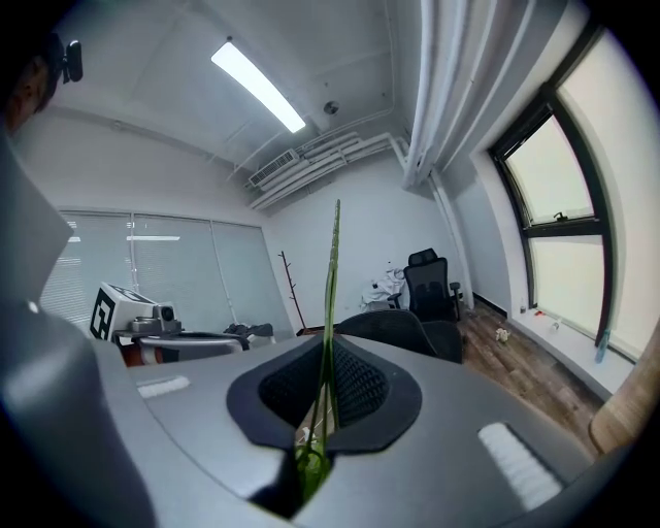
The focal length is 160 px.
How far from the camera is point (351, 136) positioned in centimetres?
200.4

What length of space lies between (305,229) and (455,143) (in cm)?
254.5

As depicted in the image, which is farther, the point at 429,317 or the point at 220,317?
the point at 220,317

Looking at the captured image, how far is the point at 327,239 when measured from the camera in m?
2.709

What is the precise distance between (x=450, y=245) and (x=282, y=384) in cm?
267.2

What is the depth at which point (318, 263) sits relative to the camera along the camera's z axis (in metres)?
2.783

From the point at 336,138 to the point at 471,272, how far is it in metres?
2.798

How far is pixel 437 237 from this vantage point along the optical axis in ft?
6.811

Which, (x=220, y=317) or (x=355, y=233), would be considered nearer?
(x=220, y=317)

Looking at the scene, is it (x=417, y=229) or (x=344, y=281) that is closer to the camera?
(x=417, y=229)

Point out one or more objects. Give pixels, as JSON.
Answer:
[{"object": "thin green stem", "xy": [331, 308]}]

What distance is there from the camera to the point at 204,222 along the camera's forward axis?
1817mm

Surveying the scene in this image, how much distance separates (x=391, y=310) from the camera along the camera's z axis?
460mm

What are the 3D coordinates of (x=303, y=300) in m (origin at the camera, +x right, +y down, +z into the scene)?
(-0.518, 0.827, 2.913)

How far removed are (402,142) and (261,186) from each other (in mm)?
2374

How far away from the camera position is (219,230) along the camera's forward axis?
2.013 meters

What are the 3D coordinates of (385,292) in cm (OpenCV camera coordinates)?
(70.1, 44.7, 191.8)

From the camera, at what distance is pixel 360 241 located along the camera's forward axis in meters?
2.511
